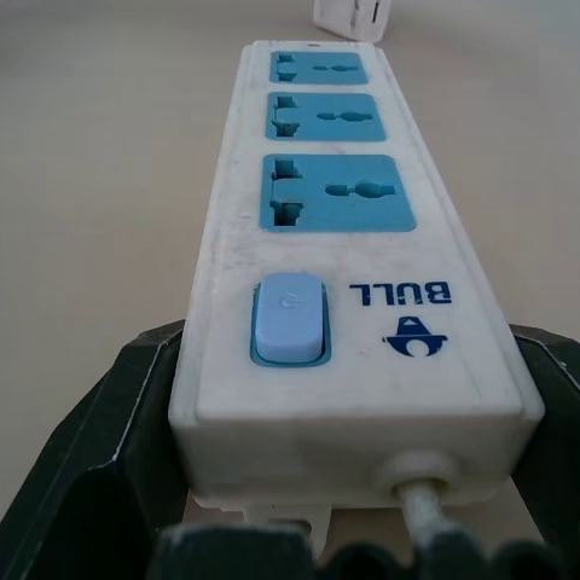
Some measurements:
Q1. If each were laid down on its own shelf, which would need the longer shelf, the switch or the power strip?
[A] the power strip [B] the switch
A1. A

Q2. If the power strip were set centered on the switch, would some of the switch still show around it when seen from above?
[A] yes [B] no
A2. B

